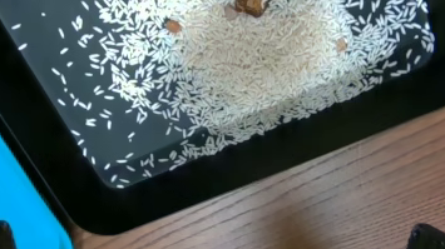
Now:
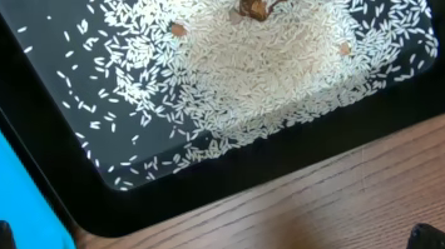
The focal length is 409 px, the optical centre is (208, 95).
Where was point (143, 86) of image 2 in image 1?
[139, 83]
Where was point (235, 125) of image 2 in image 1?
[231, 122]
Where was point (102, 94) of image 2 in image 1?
[97, 91]
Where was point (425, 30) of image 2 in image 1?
[421, 25]
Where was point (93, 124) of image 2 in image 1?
[89, 121]
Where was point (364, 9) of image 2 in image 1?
[360, 4]
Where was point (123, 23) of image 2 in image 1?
[118, 19]
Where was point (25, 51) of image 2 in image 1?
[20, 49]
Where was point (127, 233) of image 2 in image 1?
[124, 230]
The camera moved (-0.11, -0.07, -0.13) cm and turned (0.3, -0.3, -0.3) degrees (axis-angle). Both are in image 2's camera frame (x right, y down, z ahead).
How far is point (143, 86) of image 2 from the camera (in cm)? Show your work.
Same point in image 1: (139, 83)
Lens distortion: small
Corrected for the turn = (139, 83) rotated by (-0.3, 0.3, 0.3) degrees = (141, 85)
Shift in x = 141 - 143 = -2 px, too small to triangulate
Estimated depth: about 27.4 cm
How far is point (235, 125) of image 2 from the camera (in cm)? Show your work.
Same point in image 1: (231, 122)
Lens distortion: small
Corrected for the turn = (231, 122) rotated by (-0.3, 0.3, 0.3) degrees = (233, 124)
Shift in x = 233 - 235 = -2 px, too small to triangulate
Estimated depth: about 28.2 cm
